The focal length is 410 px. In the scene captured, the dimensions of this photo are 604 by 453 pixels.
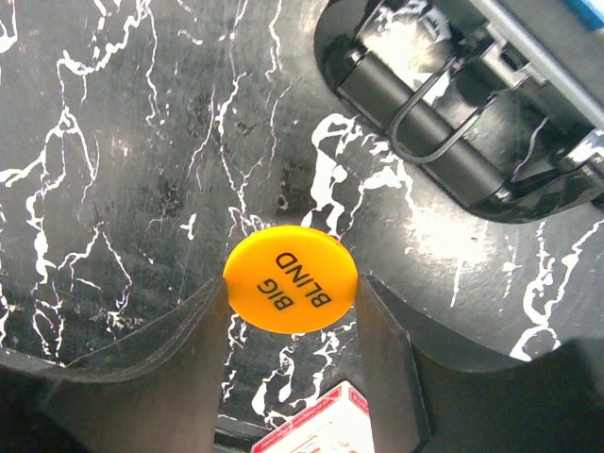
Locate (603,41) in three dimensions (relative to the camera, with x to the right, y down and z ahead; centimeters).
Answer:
(10.6, -6.5, 14.3)

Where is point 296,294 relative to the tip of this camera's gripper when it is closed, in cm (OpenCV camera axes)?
(0.1, 0.4, 0.1)

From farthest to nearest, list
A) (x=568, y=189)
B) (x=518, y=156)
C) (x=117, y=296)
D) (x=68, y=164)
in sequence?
(x=117, y=296), (x=68, y=164), (x=518, y=156), (x=568, y=189)

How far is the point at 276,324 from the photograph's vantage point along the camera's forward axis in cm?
15.6

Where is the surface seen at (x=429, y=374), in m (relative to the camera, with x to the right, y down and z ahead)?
(0.020, 0.023, 0.063)

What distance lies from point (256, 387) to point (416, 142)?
188 mm

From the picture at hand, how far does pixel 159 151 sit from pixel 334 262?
0.450ft

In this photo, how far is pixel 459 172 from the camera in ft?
0.638

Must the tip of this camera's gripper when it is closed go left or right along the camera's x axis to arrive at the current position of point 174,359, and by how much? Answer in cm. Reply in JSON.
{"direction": "left", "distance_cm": 2.1}

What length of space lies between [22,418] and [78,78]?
8.98 inches

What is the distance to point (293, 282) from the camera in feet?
0.482

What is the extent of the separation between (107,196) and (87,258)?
1.77 inches

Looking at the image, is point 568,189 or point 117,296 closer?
point 568,189

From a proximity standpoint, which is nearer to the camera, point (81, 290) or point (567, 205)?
point (567, 205)

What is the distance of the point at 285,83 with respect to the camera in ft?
0.693

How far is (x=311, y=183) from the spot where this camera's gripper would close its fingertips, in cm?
8.9

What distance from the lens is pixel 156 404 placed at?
66 millimetres

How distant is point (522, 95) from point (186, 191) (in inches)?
7.24

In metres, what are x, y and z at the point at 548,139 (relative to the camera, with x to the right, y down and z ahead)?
(0.125, -0.044, 0.206)

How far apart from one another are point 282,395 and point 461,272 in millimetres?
142

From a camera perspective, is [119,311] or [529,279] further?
[119,311]

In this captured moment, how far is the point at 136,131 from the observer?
0.227 m

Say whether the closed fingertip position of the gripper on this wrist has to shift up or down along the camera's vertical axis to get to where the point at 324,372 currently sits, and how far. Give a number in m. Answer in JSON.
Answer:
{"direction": "down", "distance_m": 0.074}

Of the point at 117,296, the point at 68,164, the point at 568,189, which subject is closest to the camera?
the point at 568,189

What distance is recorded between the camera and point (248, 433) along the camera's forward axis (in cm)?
28.6

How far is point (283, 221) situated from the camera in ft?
0.769

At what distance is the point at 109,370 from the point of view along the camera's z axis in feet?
0.216
